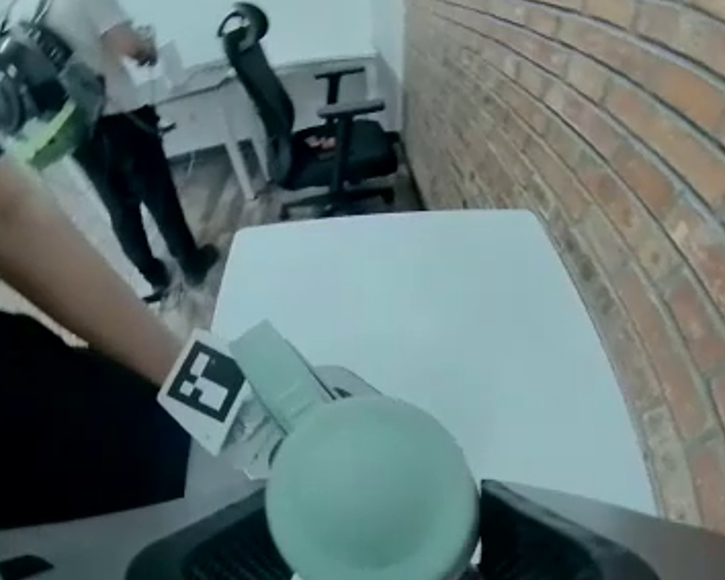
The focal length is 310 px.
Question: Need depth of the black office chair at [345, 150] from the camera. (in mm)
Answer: 1175 millimeters

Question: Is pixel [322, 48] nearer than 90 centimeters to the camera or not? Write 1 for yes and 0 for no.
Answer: 0

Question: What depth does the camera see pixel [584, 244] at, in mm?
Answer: 422 millimeters

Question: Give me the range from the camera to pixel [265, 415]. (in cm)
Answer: 24.2 centimeters

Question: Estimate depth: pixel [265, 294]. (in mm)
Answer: 491 millimeters

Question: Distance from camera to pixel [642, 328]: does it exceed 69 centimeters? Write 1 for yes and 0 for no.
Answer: 0

